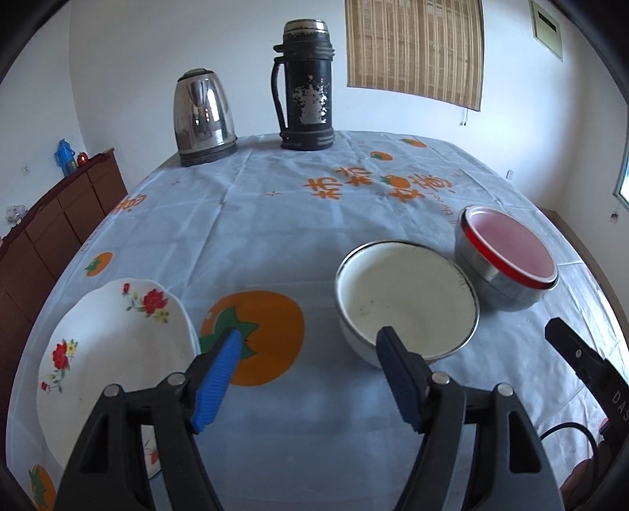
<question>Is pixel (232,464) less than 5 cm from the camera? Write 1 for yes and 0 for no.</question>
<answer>0</answer>
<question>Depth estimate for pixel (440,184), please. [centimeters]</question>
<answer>38.5 cm</answer>
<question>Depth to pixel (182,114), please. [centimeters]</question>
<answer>42.6 cm</answer>
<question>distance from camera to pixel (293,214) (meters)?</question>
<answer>0.308 m</answer>
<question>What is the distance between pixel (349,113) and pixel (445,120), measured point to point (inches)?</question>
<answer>32.3 in</answer>
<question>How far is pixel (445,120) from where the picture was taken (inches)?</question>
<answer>57.4 in</answer>
